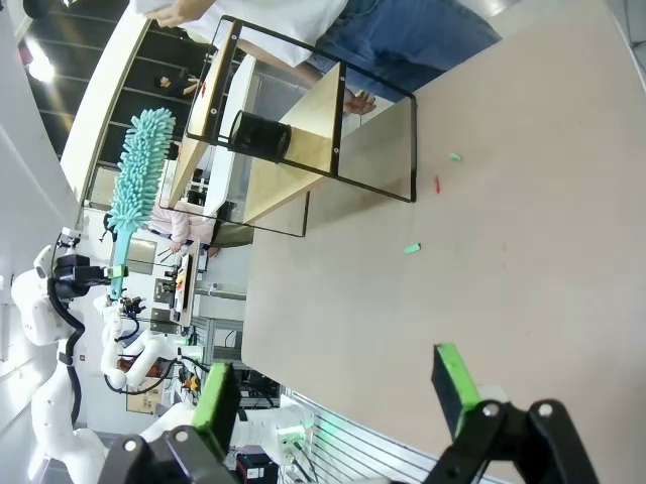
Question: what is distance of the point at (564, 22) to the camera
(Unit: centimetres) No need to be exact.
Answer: It's roughly 32 centimetres from the lens.

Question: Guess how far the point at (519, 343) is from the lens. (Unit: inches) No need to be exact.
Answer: 14 inches from the camera.

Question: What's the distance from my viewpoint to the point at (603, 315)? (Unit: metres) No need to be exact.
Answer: About 0.26 metres.

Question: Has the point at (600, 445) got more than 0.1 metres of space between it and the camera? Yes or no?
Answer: Yes

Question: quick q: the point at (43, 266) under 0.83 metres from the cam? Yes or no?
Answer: Yes

